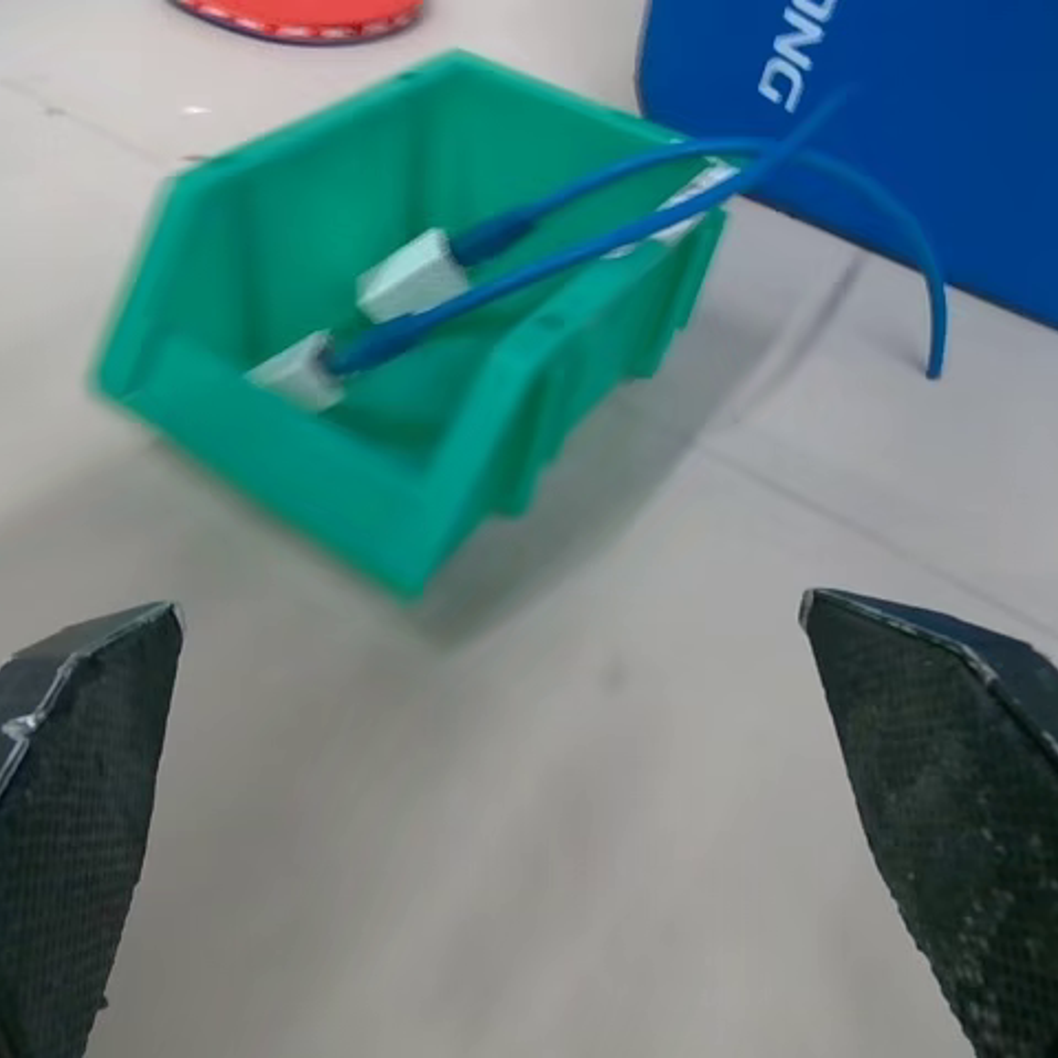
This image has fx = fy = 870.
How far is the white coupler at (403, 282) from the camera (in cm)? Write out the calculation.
True size ≈ 3.5 cm
Edges: (359, 307), (452, 257)
Apparent size = √((452 − 359)² + (307 − 257)²) = 106 px
Depth = focal length × true size ÷ apparent size = 870 × 3.5 ÷ 106 = 28.7 cm
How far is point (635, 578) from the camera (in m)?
0.250
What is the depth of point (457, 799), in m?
0.204
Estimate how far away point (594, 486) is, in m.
0.274
